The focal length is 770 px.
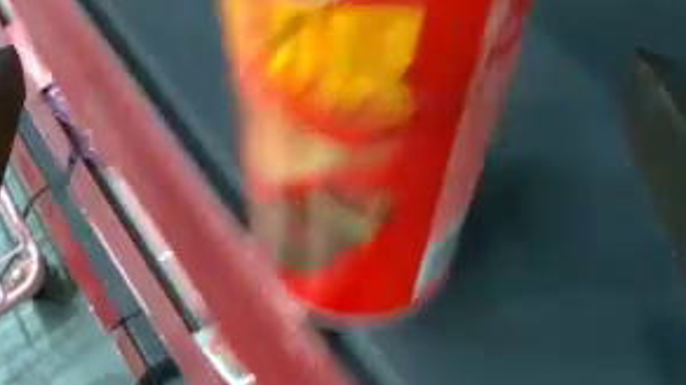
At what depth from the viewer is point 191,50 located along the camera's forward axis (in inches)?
11.45

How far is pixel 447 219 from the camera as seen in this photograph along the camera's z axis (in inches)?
7.51

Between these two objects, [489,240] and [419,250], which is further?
[489,240]

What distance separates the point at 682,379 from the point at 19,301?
1142 millimetres

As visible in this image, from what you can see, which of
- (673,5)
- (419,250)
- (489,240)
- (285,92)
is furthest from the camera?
(673,5)

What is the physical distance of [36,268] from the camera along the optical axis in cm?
119.2

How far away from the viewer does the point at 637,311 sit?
247mm

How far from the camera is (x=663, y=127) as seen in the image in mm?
113

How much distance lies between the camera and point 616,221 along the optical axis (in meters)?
0.26

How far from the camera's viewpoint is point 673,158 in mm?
112

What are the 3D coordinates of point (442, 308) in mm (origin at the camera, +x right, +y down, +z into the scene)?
(29, 34, 242)

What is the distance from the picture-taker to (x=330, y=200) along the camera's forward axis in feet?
0.57

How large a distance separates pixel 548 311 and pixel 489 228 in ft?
0.10

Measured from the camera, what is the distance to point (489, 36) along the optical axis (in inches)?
5.40

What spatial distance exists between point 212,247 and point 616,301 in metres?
0.12

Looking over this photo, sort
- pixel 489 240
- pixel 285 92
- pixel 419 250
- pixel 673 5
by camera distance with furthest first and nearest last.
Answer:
pixel 673 5, pixel 489 240, pixel 419 250, pixel 285 92

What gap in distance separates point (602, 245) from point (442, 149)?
11.6cm

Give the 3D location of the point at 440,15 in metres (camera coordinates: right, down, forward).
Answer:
(0.016, -0.029, 0.127)

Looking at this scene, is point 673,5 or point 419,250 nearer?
point 419,250

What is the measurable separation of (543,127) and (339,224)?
0.414ft

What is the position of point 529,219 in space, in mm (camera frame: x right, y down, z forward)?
(60, 8, 261)

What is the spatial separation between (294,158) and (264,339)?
9.5cm
